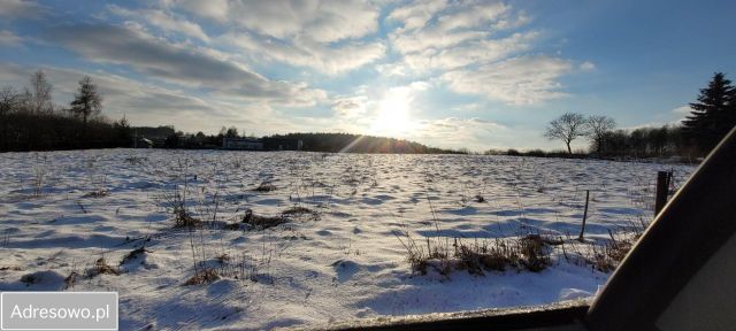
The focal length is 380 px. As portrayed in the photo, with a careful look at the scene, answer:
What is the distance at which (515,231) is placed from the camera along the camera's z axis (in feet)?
17.8

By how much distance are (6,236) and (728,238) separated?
20.6ft

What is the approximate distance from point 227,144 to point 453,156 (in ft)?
145

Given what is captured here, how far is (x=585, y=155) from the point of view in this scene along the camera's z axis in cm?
3634

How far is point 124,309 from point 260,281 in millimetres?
998

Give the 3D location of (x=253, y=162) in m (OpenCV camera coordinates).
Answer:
(-5.67, -0.14, 18.78)

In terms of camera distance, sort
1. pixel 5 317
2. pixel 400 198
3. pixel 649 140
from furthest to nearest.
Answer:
pixel 649 140 > pixel 400 198 > pixel 5 317

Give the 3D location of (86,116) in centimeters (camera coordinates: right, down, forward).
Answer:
(-4120, -716, 5556)

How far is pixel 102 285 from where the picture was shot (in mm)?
3174

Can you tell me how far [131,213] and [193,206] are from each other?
1.08 meters

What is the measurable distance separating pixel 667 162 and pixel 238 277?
94.1 ft

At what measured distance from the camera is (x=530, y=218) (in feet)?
20.5

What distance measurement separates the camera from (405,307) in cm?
292

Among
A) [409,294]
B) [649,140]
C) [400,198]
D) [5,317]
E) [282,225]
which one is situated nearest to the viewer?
[5,317]

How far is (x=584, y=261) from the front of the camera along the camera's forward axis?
386 cm

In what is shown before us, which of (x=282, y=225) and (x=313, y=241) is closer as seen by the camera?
(x=313, y=241)

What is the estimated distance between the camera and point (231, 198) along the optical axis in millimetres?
7824

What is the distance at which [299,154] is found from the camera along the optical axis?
28203mm

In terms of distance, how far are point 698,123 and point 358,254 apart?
53.2 meters

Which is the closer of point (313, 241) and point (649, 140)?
point (313, 241)

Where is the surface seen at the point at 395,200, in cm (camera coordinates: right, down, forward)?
(57, 74, 805)

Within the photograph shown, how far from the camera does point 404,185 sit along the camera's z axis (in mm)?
10742

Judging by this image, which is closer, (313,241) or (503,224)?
(313,241)
